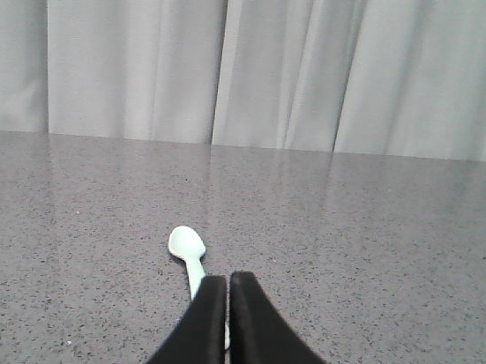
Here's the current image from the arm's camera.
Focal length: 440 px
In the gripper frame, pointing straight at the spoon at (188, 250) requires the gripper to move down.
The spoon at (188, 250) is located 25.9 centimetres from the end effector's fingertips.
